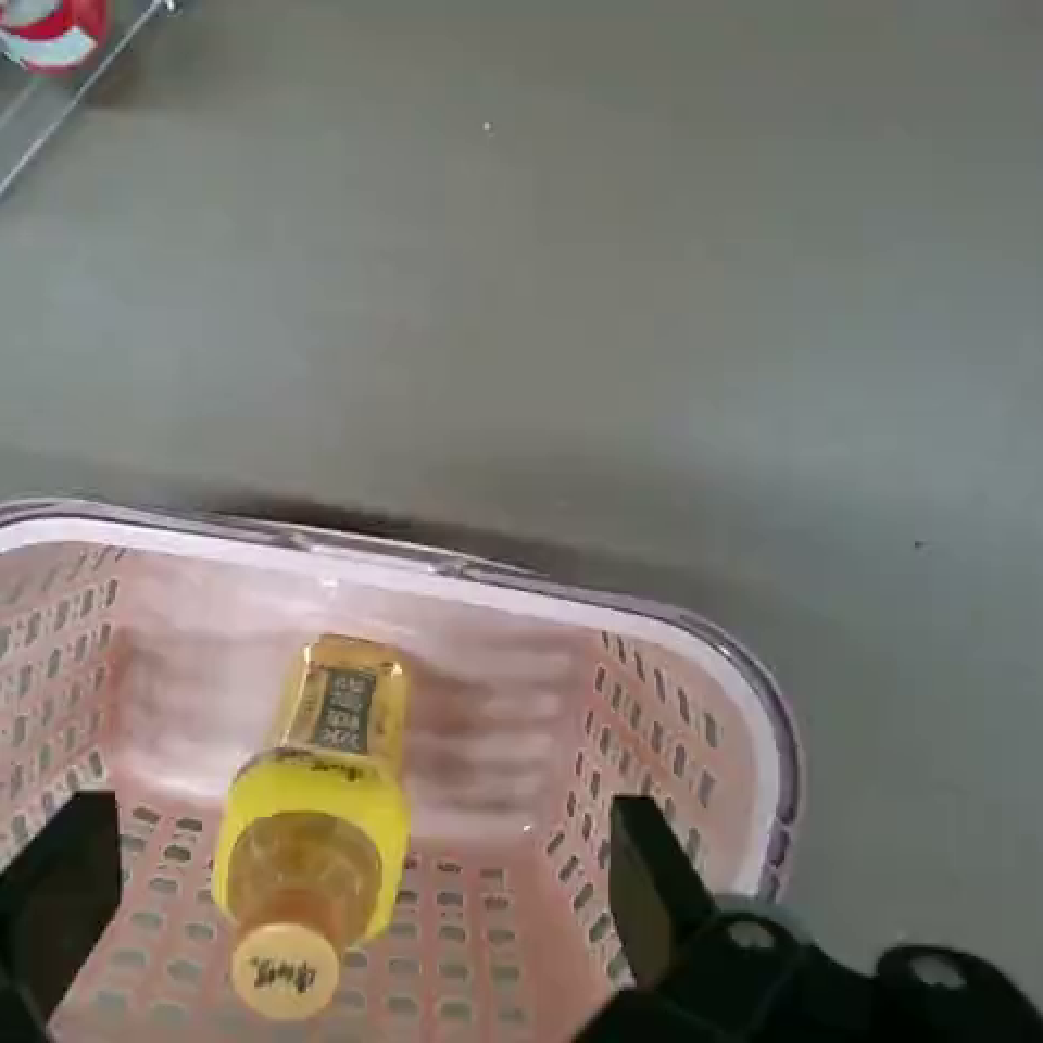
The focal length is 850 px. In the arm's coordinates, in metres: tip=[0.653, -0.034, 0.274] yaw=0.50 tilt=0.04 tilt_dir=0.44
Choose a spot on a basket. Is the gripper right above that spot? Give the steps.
Basket: pixel (66, 646)
Where the gripper would land: (385, 563)
Error right in the picture ≈ -0.140 m
Error up in the picture ≈ -0.026 m
Picture right, in the arm's axes = (cos(yaw), sin(yaw)) = (cos(0.50), sin(0.50)) = (0.878, 0.479)
Picture up, in the arm's axes = (-sin(yaw), cos(yaw)) = (-0.479, 0.878)
Move = error right × picture right + error up × picture up = -0.140 × (0.878, 0.479) + (-0.026) × (-0.479, 0.878) = (-0.110, -0.090) m
Goal = tip + move = (0.653, -0.034) + (-0.110, -0.090) = (0.543, -0.124) m
Distance to move = √((-0.110)² + (-0.090)²) = 0.142 m
Lined up (within 0.02 m)? 0.142 ≥ 0.02, so no
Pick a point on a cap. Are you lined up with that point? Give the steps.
Cap: pixel (283, 961)
Where the gripper would land: (385, 563)
Error right in the picture ≈ -0.025 m
Error up in the picture ≈ -0.069 m
Picture right, in the arm's axes = (cos(yaw), sin(yaw)) = (cos(0.50), sin(0.50)) = (0.878, 0.479)
Picture up, in the arm's axes = (-sin(yaw), cos(yaw)) = (-0.479, 0.878)
Move = error right × picture right + error up × picture up = -0.025 × (0.878, 0.479) + (-0.069) × (-0.479, 0.878) = (0.011, -0.073) m
Goal = tip + move = (0.653, -0.034) + (0.011, -0.073) = (0.664, -0.107) m
Distance to move = √(0.011² + (-0.073)²) = 0.074 m
Lined up (within 0.02 m)? 0.074 ≥ 0.02, so no
